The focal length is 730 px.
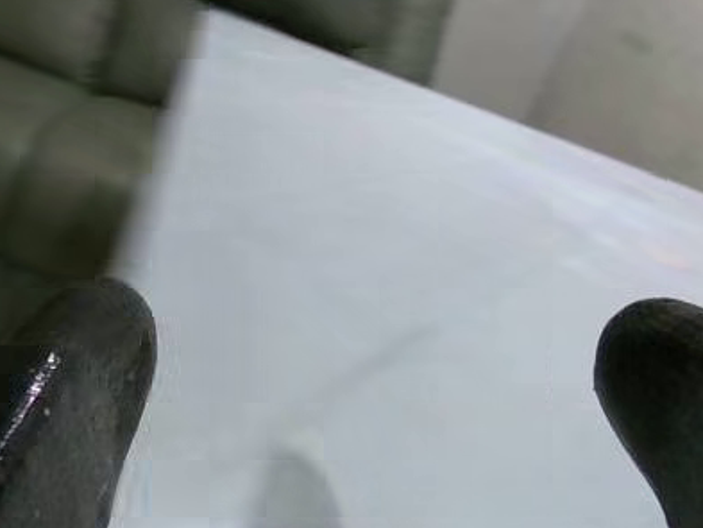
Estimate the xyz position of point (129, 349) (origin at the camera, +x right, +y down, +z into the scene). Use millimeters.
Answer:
(-27, 10, 88)

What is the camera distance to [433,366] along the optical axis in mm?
267

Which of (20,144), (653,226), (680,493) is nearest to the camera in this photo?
(680,493)

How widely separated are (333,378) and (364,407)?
0.015 meters

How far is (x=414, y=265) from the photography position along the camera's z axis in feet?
1.154

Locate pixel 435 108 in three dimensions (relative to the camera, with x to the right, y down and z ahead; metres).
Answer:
(0.086, -0.159, 0.744)

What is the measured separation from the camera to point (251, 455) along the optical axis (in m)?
0.178

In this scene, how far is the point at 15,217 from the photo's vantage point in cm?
90.9

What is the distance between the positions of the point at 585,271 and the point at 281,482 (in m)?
0.329

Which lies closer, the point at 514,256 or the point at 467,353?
the point at 467,353

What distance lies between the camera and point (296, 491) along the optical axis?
173 millimetres

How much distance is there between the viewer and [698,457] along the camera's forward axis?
0.267ft

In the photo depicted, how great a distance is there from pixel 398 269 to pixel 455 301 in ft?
0.100

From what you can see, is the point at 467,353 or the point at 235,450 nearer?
the point at 235,450

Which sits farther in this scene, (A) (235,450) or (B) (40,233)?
(B) (40,233)

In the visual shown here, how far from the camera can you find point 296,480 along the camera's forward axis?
0.578ft

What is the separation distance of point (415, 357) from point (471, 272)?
114 millimetres

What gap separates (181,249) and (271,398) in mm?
90

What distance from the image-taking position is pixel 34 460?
0.206ft

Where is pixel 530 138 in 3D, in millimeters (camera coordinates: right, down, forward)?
(196, -137, 798)

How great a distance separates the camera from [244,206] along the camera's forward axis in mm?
335

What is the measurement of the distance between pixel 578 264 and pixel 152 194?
278mm

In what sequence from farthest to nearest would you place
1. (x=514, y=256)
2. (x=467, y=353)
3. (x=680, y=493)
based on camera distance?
(x=514, y=256) > (x=467, y=353) > (x=680, y=493)
